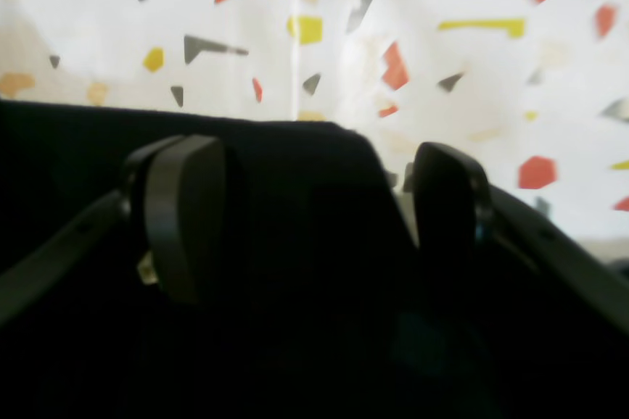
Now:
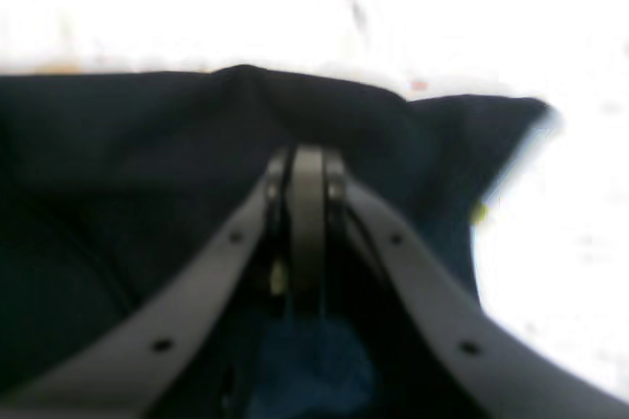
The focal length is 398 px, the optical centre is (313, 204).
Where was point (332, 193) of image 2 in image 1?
moved
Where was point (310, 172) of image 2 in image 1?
moved
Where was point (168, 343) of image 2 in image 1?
on the gripper
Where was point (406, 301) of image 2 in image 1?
on the gripper
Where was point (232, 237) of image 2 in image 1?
on the gripper
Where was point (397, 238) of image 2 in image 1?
on the gripper
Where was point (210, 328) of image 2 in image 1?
on the gripper
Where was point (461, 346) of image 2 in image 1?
on the gripper
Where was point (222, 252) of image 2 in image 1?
on the gripper
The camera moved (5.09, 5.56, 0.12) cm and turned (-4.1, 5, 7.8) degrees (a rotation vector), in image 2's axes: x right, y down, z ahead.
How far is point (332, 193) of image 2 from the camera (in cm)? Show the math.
Same point in image 1: it moved, so can't triangulate
Depth by eye: about 9.6 cm
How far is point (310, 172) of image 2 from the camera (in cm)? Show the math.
Same point in image 1: it moved, so can't triangulate
Depth by eye: about 9.8 cm
